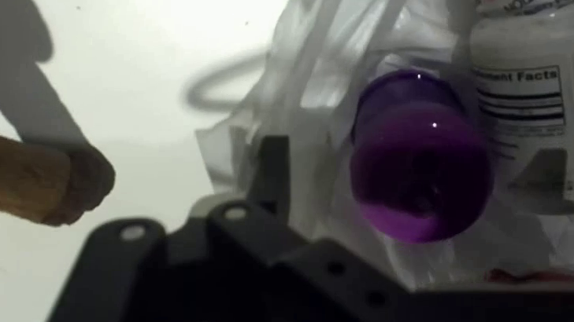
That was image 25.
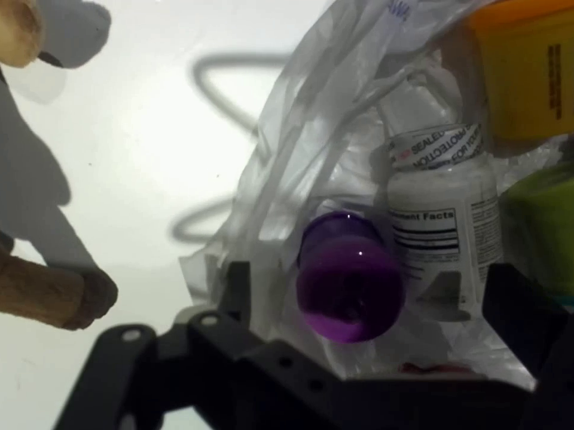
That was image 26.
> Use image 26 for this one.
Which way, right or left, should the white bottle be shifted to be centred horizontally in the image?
left
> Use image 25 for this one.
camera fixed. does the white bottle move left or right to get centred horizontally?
left
